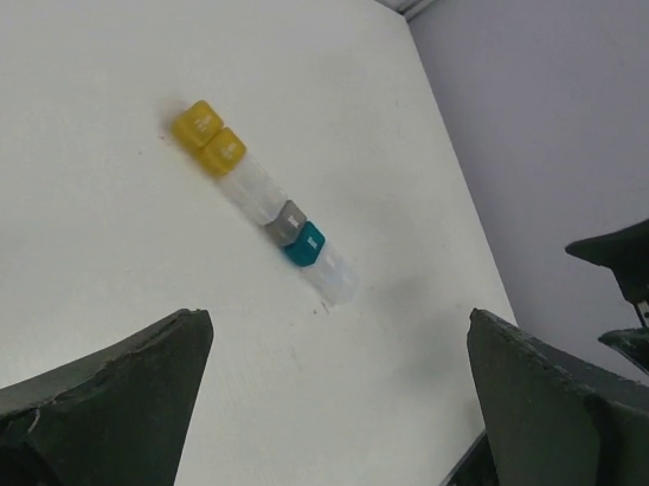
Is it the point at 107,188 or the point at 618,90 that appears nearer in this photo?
the point at 107,188

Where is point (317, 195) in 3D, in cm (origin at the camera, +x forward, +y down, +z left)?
(51.3, -5.2, 0.7)

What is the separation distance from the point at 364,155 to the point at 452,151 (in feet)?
0.995

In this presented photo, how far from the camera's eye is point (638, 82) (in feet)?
2.361

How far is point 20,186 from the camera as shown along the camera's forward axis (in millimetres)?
294

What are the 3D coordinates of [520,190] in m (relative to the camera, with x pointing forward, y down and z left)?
(0.841, -0.095, -0.358)

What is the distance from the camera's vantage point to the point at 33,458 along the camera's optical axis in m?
0.065

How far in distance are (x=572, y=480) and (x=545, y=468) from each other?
11 mm

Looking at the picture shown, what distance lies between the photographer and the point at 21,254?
281 millimetres

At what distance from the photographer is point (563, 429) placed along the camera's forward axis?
0.081 meters

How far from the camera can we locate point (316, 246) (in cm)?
44.9

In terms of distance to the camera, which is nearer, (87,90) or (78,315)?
(78,315)

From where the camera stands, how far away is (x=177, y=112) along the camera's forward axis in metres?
0.406

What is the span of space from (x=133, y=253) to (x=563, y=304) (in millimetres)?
753

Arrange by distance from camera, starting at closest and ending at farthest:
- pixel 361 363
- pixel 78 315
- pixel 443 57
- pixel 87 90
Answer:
1. pixel 78 315
2. pixel 87 90
3. pixel 361 363
4. pixel 443 57

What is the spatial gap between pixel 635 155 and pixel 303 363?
65.3 centimetres

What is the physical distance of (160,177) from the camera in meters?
0.372

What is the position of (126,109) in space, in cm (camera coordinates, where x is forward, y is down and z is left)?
(36.9, -10.5, 15.5)

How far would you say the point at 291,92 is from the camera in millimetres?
540

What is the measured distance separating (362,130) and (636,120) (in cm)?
45.4

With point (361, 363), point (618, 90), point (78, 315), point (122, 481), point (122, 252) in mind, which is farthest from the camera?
point (618, 90)

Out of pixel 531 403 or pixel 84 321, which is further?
pixel 84 321

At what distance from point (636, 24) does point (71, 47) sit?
78.6 cm
